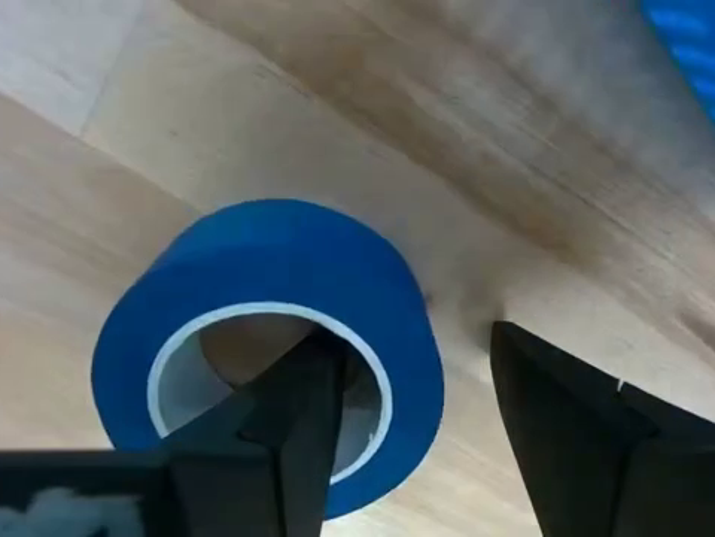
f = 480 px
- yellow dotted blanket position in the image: not in this picture
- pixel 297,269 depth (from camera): 77 millimeters
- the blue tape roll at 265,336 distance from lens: 104 millimeters
